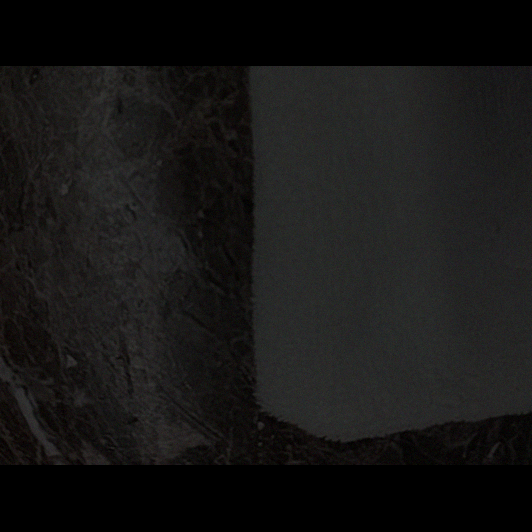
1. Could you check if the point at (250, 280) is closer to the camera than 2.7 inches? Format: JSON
{"result": false}
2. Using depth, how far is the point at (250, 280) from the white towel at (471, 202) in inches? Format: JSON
{"result_in": 2.2}
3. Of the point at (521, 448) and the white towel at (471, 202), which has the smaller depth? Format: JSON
{"result": "white towel at (471, 202)"}
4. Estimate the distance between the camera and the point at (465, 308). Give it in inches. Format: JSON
{"result_in": 3.6}
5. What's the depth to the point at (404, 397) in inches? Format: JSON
{"result_in": 3.7}
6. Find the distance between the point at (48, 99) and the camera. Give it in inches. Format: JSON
{"result_in": 4.1}
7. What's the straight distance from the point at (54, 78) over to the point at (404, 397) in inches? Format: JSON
{"result_in": 4.8}
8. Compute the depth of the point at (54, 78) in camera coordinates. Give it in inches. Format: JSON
{"result_in": 4.0}
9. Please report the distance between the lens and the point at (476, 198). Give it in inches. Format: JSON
{"result_in": 3.5}
